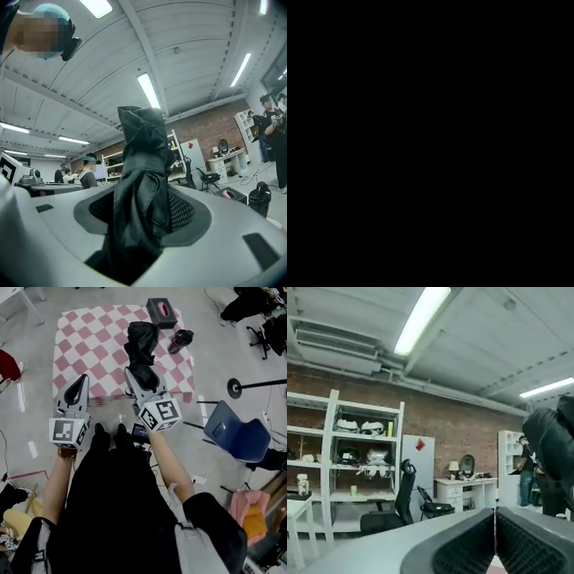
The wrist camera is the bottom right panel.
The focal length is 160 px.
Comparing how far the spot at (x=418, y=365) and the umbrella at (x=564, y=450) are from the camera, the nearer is the umbrella at (x=564, y=450).
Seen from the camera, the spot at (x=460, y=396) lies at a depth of 3.43 meters.
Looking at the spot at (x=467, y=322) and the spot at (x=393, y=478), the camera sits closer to the spot at (x=467, y=322).
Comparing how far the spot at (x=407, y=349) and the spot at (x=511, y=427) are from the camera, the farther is the spot at (x=511, y=427).
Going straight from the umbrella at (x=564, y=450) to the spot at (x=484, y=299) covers 2.01 meters.
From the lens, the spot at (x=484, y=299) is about 1.46 meters away.
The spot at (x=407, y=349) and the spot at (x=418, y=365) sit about 1.04 meters from each other.
